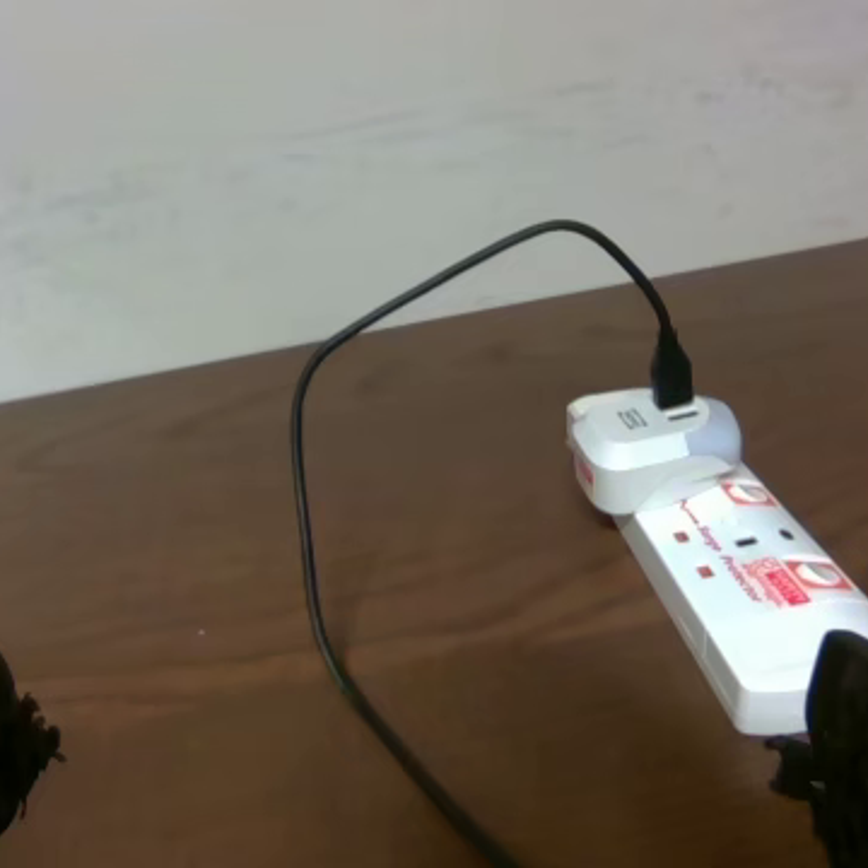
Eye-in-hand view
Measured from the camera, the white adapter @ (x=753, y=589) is 29.6 cm away.
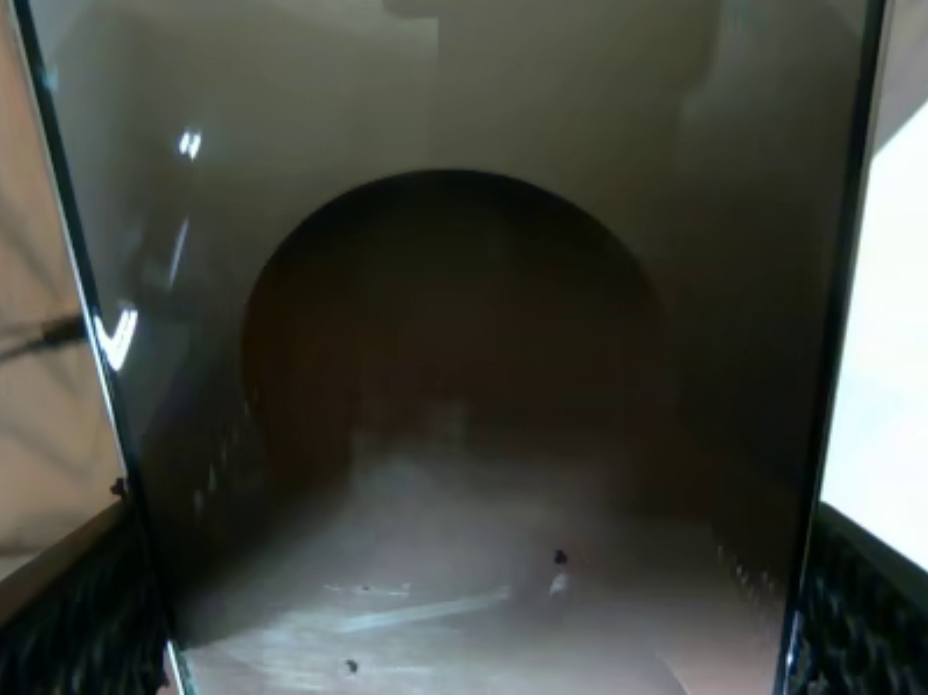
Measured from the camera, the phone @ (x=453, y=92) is 7.1 cm away.
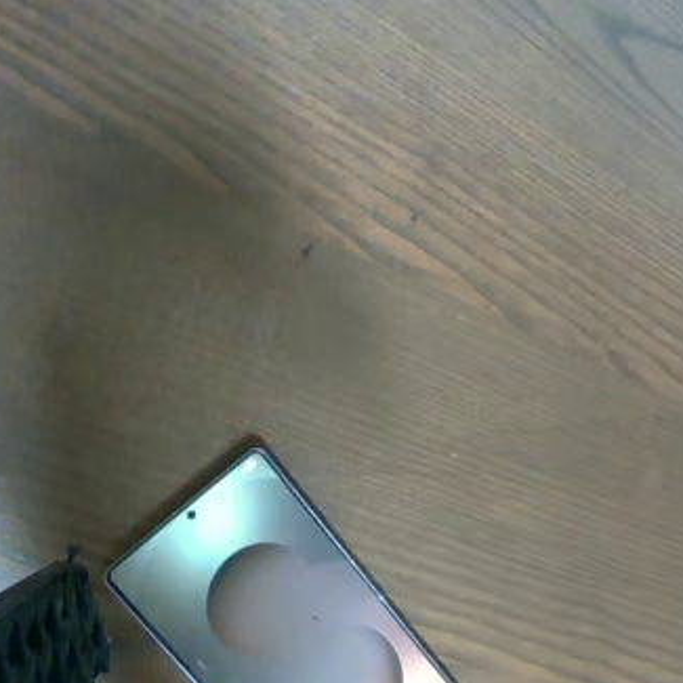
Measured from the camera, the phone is 28.8 cm away.
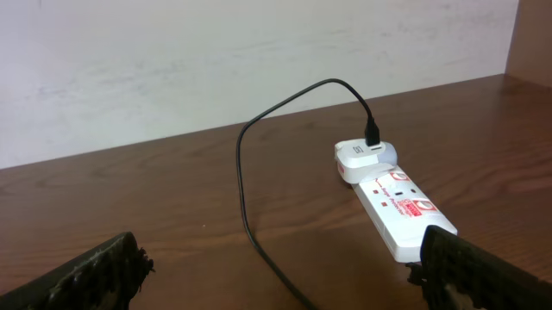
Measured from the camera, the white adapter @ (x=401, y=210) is 29.6 cm away.
